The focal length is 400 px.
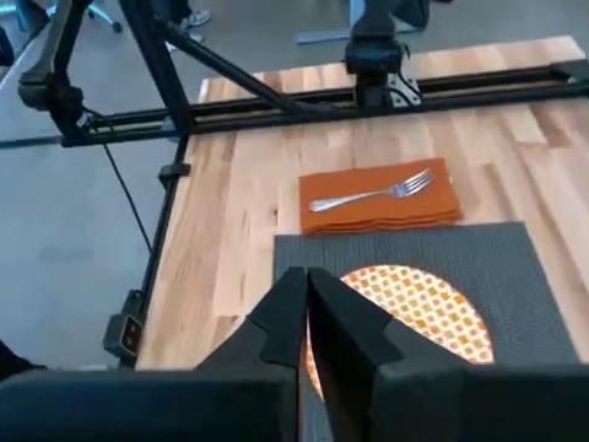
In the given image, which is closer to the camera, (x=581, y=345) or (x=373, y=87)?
(x=581, y=345)

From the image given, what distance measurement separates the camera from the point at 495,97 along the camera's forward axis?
73.3 cm

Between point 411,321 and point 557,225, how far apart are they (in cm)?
26.2

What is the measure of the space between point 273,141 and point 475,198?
361 mm

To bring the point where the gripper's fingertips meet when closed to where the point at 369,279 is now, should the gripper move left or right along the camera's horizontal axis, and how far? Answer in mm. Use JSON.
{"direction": "right", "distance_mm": 96}

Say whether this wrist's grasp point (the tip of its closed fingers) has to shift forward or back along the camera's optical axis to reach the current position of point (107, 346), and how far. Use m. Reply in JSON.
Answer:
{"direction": "forward", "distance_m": 0.379}

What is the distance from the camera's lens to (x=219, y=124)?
0.784 m

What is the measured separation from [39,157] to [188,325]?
1.994 meters

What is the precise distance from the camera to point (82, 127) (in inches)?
31.44

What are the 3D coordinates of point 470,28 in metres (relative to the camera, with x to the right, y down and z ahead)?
(0.949, -1.040, 2.201)

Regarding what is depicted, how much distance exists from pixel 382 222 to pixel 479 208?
0.483 ft

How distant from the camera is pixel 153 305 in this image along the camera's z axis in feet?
1.881

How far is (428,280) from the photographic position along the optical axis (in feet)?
1.725

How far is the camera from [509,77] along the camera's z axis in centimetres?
75.5

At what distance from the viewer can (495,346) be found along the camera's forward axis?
48.9cm

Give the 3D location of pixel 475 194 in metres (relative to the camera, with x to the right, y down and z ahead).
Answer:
(0.276, -0.040, 0.626)

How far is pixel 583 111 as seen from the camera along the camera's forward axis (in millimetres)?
703

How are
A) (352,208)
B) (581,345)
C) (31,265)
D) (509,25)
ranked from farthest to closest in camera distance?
(509,25) > (31,265) > (352,208) > (581,345)

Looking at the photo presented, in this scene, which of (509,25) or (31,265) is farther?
(509,25)

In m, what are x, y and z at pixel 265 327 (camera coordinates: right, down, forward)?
(-0.005, 0.019, 0.071)

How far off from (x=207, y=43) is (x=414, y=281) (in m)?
2.386

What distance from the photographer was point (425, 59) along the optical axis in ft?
2.760

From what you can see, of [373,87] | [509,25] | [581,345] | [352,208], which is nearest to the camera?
[581,345]

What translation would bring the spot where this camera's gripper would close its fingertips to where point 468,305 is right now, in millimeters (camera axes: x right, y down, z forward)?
(208, 85, 390)

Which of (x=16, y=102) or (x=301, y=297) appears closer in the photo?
(x=301, y=297)

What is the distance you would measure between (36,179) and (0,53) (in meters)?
1.674

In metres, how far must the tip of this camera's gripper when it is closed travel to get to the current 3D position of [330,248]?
0.489
